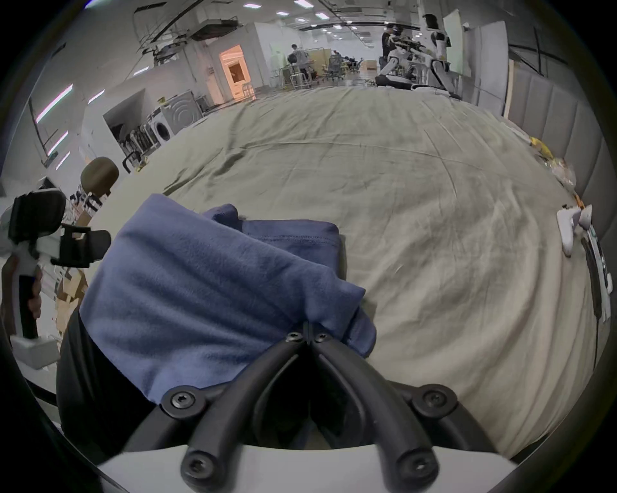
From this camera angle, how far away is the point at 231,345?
99mm

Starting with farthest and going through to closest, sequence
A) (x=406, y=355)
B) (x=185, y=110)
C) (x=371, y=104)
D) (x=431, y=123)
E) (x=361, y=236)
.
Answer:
(x=185, y=110), (x=371, y=104), (x=431, y=123), (x=361, y=236), (x=406, y=355)

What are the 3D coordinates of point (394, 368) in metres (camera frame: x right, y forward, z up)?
(0.053, 0.087, -0.075)

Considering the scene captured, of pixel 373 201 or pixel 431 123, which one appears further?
pixel 431 123

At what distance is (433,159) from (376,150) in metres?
0.083

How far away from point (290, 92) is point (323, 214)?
0.907 meters

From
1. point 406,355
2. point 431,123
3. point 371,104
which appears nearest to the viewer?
point 406,355

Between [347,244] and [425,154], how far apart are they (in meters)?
0.195

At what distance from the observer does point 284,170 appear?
217 mm

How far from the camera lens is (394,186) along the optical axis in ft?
0.560

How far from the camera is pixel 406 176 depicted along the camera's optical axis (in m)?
0.179

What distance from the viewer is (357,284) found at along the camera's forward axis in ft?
0.402

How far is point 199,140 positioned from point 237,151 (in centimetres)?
29.8

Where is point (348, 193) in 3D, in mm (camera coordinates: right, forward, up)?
(39, 174, 53)

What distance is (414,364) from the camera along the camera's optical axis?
86 mm

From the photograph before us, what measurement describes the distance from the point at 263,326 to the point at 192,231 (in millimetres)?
81

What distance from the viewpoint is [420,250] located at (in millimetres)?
128

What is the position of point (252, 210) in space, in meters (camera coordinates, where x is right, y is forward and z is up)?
(-0.058, 0.182, 0.038)

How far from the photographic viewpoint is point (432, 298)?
0.106 meters

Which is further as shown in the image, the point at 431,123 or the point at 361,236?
the point at 431,123

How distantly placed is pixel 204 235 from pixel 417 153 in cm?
27.0

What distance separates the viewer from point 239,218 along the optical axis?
17.9 centimetres

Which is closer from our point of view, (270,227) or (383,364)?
(383,364)
